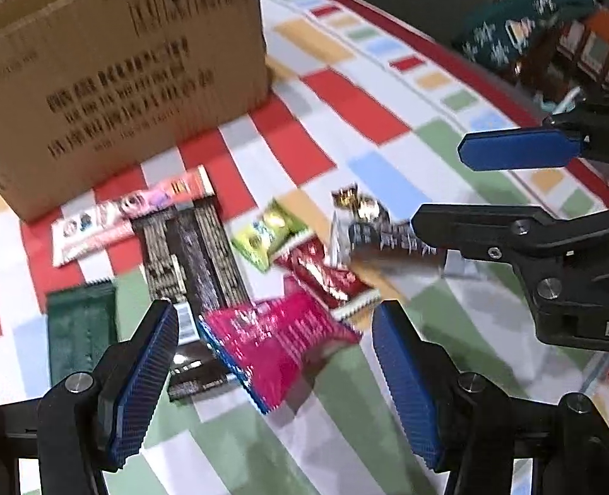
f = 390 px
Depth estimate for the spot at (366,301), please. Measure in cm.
around 22.0 centimeters
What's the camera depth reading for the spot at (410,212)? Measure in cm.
around 26.6 centimeters
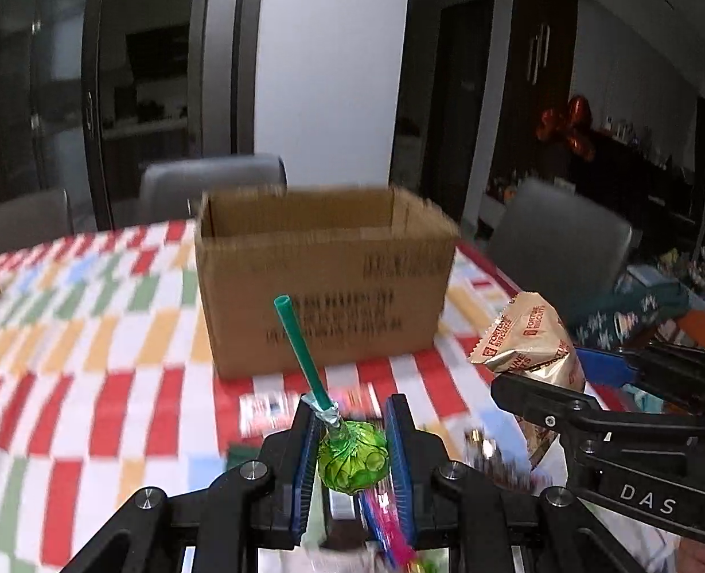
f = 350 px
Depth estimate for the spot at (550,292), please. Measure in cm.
around 77.8 centimeters
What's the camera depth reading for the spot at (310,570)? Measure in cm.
around 16.6 centimeters
